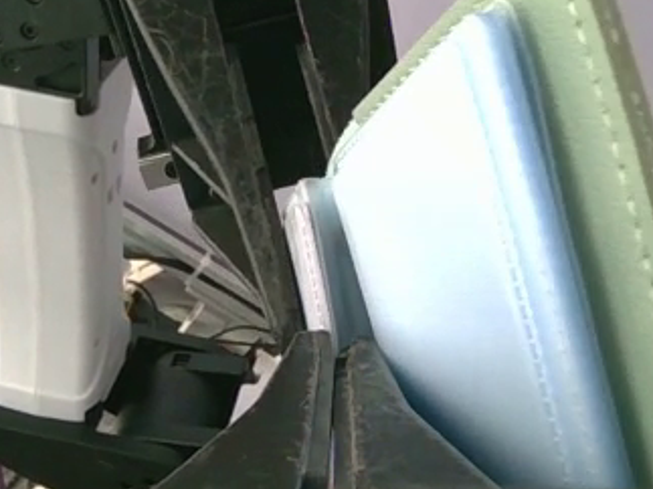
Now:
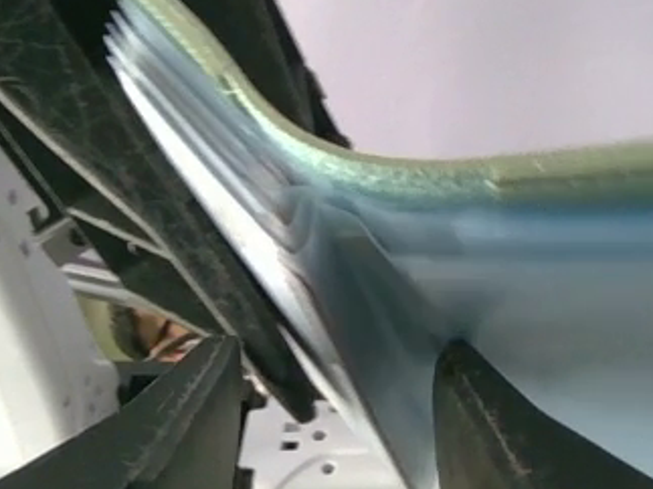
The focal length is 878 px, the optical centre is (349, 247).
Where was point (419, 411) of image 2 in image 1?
moved
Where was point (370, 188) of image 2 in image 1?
moved
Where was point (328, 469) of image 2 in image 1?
hidden
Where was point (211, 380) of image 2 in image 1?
on the gripper
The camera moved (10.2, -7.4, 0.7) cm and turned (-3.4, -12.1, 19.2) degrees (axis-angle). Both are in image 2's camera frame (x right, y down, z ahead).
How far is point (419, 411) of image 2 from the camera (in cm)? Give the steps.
In image 1: it moved, so can't triangulate
Estimated depth ≈ 14.4 cm
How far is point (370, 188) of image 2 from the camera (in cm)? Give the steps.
In image 1: it moved, so can't triangulate
Estimated depth ≈ 11.2 cm
